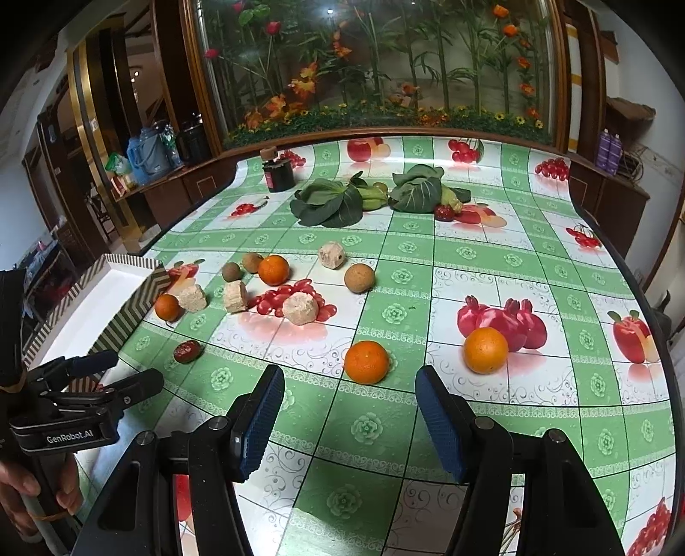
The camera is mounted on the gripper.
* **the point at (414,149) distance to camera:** 44 cm
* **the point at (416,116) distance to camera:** 94 cm
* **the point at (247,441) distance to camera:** 7 cm
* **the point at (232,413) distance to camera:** 8 cm
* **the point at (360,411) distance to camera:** 17 cm
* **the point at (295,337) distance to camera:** 22 cm
